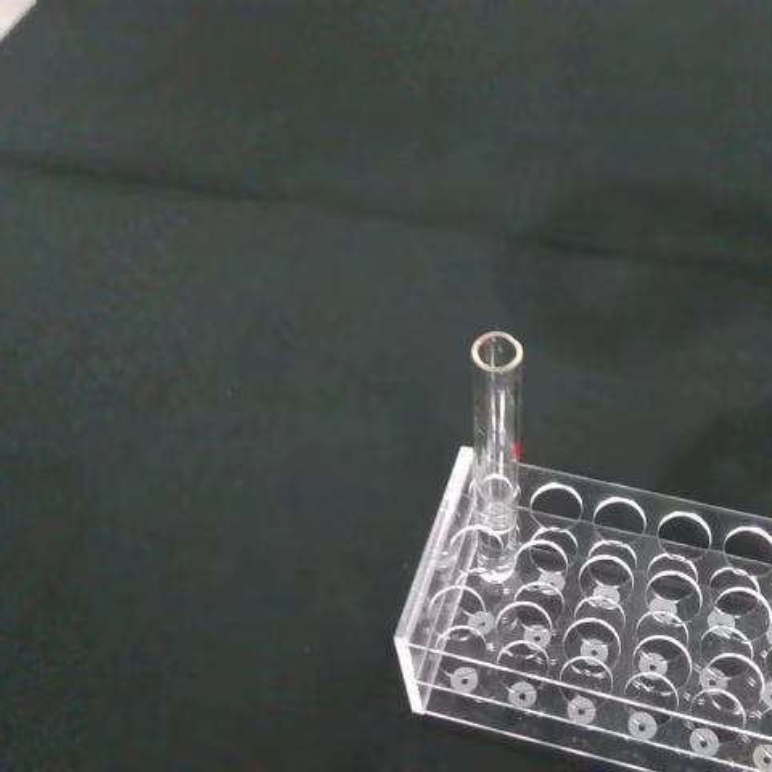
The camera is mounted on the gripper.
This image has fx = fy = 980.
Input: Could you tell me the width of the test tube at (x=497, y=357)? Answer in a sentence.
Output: Width-wise, the test tube at (x=497, y=357) comes in at 1.5 centimetres.
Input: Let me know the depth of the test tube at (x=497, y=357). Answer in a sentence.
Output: Seen from the camera, the test tube at (x=497, y=357) lies at a depth of 31.3 centimetres.
